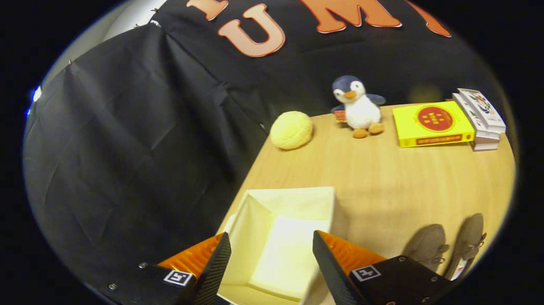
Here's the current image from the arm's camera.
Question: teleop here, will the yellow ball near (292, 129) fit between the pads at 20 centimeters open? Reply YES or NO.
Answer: YES.

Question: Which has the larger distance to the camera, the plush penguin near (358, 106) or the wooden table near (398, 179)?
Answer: plush penguin

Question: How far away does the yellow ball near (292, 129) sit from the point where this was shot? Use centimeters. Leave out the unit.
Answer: 60.1

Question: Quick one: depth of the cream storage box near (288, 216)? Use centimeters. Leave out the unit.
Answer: 43.4

